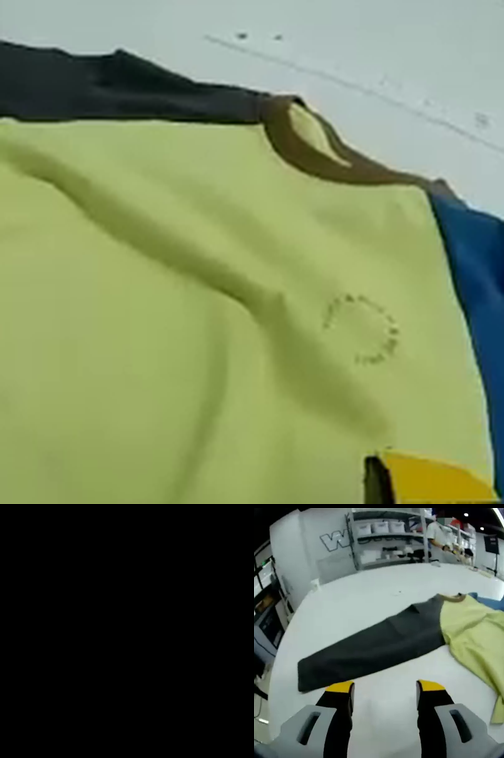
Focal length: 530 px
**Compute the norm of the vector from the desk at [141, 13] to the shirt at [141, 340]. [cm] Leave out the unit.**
40.9

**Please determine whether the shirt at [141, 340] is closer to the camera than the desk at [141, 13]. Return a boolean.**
true

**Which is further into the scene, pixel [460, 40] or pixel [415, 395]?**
pixel [460, 40]

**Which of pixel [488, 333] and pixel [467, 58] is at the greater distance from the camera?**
pixel [467, 58]

